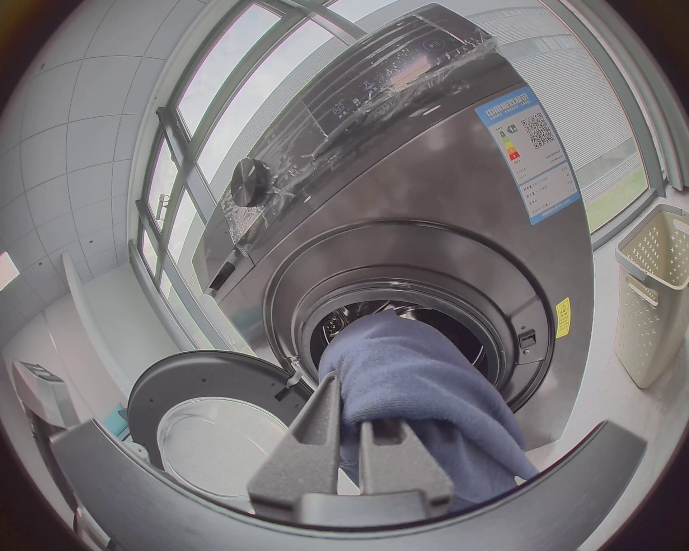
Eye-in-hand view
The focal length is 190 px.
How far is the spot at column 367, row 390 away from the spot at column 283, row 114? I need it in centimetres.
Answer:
24.7 cm
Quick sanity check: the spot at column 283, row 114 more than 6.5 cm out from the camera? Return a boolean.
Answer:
true
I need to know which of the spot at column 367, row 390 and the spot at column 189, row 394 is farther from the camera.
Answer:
the spot at column 189, row 394
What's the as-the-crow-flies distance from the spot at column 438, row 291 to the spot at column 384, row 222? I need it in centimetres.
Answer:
9.0 cm
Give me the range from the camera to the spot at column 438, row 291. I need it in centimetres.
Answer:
18.0 cm
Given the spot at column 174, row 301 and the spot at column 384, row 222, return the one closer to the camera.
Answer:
the spot at column 384, row 222
